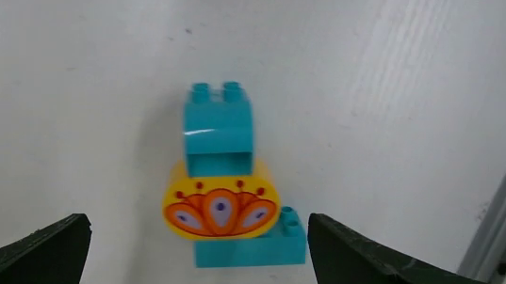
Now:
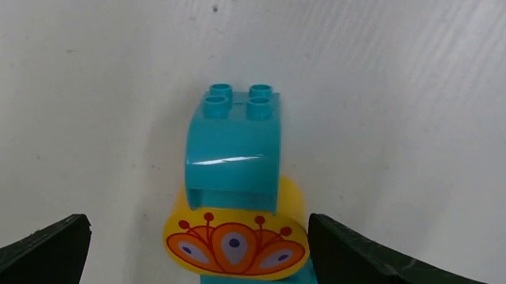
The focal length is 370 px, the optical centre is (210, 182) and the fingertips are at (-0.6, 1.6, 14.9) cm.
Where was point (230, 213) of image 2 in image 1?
[216, 180]
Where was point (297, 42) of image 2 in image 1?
[253, 52]
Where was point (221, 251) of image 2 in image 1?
[211, 215]
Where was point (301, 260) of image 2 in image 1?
[275, 216]
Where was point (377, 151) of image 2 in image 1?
[322, 134]
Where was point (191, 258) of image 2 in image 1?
[186, 225]
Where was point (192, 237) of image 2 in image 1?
[186, 205]
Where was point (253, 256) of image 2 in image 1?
[237, 216]
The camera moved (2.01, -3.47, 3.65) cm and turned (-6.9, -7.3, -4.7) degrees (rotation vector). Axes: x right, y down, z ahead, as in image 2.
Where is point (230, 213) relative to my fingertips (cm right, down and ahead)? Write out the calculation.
Same point in image 1: (216, 180)
Lens distortion: small
With the camera's turn undone = (216, 180) rotated by (6.9, 7.3, 4.7) degrees = (266, 137)
Shift in y = 137 - 213 = -76 px
Pixels from centre = 137 - 182 = -45 px
Depth = (focal length × move down - pixels from centre × move ahead) / shift = (370 × (-3.47) - (-45) × 3.65) / (-76) = (-1283.9 - (-164.25)) / (-76) = -1119.65 / (-76) = 14.7 cm
Right of the camera = (x - centre x) × depth / focal length = (230 - 210) × 14.7 / 370 = 0.8 cm
Down from the camera = (y - centre y) × depth / focal length = (213 - 182) × 14.7 / 370 = 1.2 cm
From the fingertips = (right, down, depth) - fingertips = (0.8, 1.2, 14.7) - (-0.6, 1.6, 14.9) = (1.4, -0.4, -0.2) cm
Would the fingertips close on that exact spot? yes
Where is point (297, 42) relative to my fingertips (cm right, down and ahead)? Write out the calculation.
Same point in image 1: (253, 52)
Lens distortion: small
With the camera's turn undone = (253, 52) rotated by (6.9, 7.3, 4.7) degrees = (319, 2)
Shift in y = 2 - 42 = -40 px
Pixels from centre = 2 - 182 = -180 px
Depth = (focal length × move down - pixels from centre × move ahead) / shift = (370 × (-3.47) - (-180) × 3.65) / (-40) = (-1283.9 - (-657)) / (-40) = -626.9 / (-40) = 15.7 cm
Right of the camera = (x - centre x) × depth / focal length = (297 - 210) × 15.7 / 370 = 3.7 cm
Down from the camera = (y - centre y) × depth / focal length = (42 - 182) × 15.7 / 370 = -5.9 cm
From the fingertips = (right, down, depth) - fingertips = (3.7, -5.9, 15.7) - (-0.6, 1.6, 14.9) = (4.3, -7.5, 0.8) cm
Would the fingertips close on that exact spot? no
